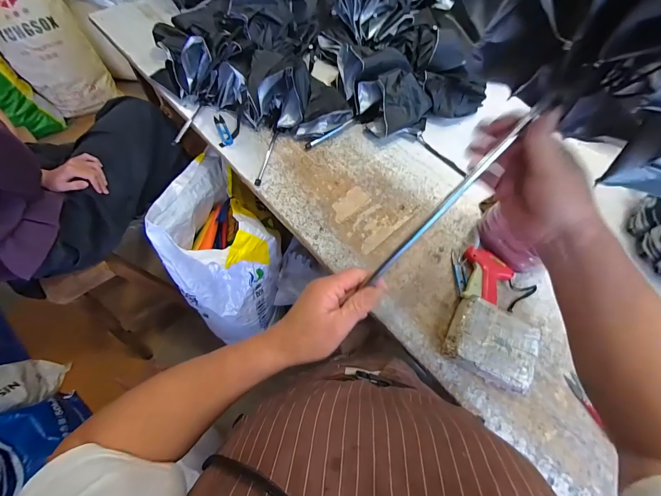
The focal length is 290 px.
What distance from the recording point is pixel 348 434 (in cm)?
23.0

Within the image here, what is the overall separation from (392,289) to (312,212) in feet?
0.81

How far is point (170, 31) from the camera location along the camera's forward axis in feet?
2.70

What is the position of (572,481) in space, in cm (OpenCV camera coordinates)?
(39.0, 37.6, 47.2)

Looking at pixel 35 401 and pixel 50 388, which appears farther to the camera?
pixel 50 388

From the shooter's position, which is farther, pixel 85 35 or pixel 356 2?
pixel 85 35

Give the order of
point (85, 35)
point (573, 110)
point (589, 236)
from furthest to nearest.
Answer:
1. point (85, 35)
2. point (573, 110)
3. point (589, 236)

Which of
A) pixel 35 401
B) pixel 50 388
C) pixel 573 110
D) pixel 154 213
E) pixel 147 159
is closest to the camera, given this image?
pixel 573 110

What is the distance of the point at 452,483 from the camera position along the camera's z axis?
0.653 feet

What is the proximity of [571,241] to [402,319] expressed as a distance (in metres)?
0.35

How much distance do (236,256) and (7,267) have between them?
462 millimetres

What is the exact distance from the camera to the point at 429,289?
2.001ft

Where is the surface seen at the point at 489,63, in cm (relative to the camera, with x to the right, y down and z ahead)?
(20.0, -23.2, 36.9)

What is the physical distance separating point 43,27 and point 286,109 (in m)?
1.88

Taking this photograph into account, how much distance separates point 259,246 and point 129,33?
831 mm

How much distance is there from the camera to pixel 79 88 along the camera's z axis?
183.6cm

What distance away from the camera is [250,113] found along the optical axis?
0.75m

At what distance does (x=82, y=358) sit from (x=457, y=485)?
1529 millimetres

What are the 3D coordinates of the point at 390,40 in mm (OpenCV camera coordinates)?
(180, -625, 886)

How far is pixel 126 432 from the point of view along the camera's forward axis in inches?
10.29

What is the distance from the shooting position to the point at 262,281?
863 millimetres

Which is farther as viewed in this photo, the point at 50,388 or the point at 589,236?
the point at 50,388

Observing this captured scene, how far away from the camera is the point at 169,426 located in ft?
0.87
